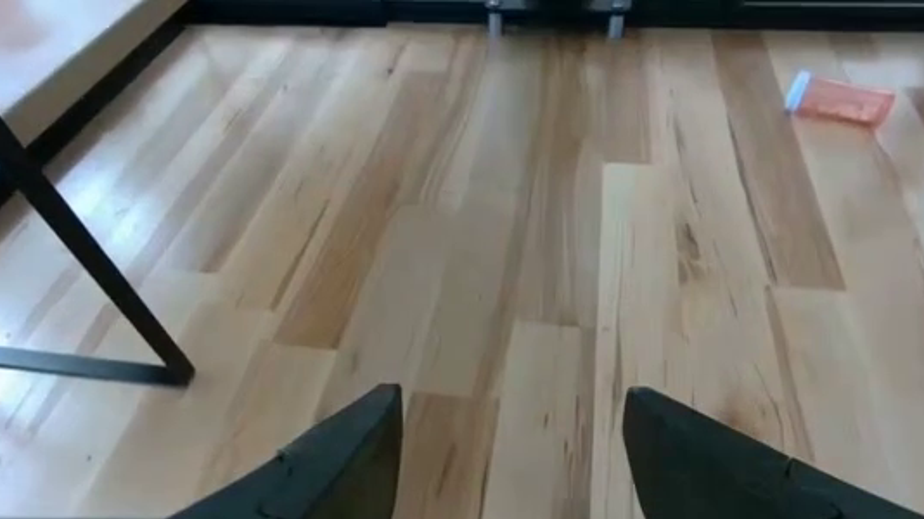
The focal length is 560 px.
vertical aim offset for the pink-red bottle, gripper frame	up by 6.7 centimeters
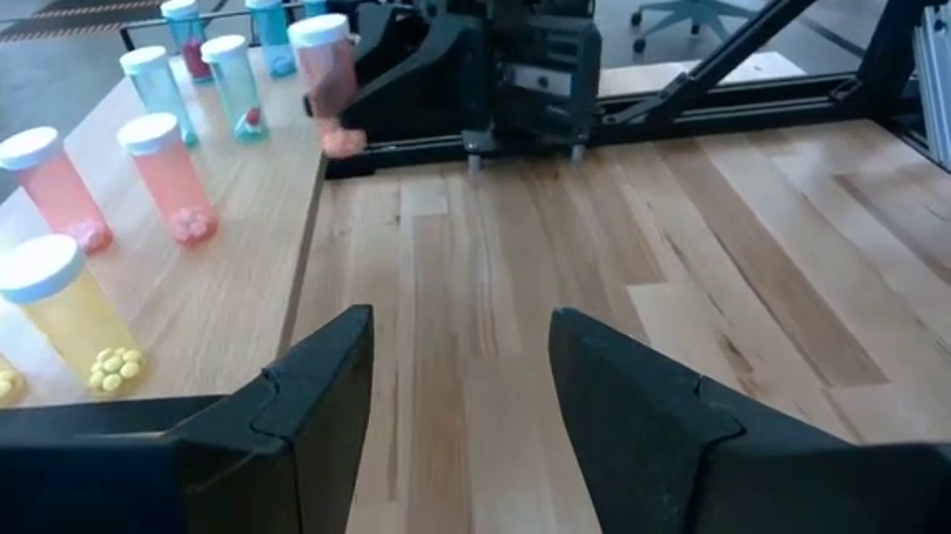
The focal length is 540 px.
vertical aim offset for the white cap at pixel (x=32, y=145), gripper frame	up by 1.3 centimeters
